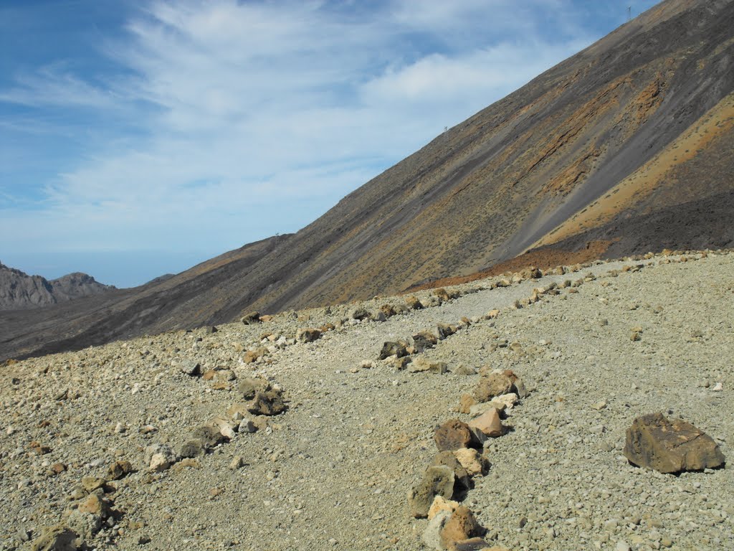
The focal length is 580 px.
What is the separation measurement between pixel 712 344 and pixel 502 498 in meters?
5.30

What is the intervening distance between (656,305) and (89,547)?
10158 mm

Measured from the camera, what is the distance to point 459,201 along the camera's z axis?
4816cm

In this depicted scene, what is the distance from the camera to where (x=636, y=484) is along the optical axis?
579cm

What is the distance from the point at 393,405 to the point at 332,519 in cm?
270

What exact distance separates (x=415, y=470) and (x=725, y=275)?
8988 millimetres

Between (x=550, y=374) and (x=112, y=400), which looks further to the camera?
(x=112, y=400)

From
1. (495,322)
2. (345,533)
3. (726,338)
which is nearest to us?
(345,533)

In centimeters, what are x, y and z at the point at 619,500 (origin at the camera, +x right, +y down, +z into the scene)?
(244, 217, 559)

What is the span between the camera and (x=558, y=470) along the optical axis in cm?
624

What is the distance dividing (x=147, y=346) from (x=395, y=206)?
151 feet

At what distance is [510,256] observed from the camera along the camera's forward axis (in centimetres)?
3419

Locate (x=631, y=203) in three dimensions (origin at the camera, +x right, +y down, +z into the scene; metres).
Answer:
(13.87, -3.78, 30.44)

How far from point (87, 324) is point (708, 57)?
6563 centimetres

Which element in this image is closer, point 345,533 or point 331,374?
point 345,533

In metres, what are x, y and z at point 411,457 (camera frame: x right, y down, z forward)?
(0.55, 2.29, 7.30)

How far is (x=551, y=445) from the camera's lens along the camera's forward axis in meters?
6.76

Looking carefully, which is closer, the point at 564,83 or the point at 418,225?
the point at 418,225

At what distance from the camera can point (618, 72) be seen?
5091cm

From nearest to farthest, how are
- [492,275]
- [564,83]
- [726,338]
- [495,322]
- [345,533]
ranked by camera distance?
[345,533] < [726,338] < [495,322] < [492,275] < [564,83]

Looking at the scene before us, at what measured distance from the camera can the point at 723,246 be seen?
2403cm

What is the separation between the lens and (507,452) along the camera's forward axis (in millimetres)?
6793

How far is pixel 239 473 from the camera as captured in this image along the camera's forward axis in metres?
7.82
